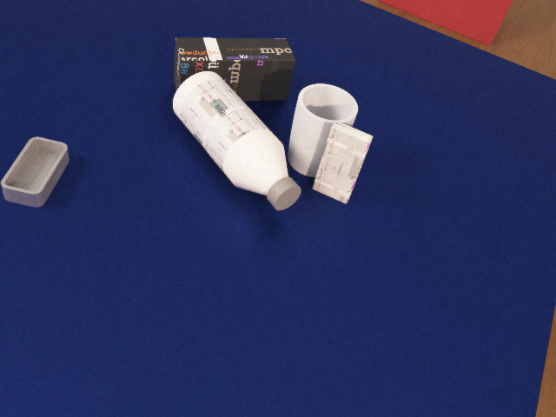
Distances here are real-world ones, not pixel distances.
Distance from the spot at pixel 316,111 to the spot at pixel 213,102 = 4.3 inches
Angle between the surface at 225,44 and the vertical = 90°
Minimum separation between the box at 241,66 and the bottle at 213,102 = 0.6 inches
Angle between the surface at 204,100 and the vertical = 58°
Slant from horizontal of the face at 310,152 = 87°
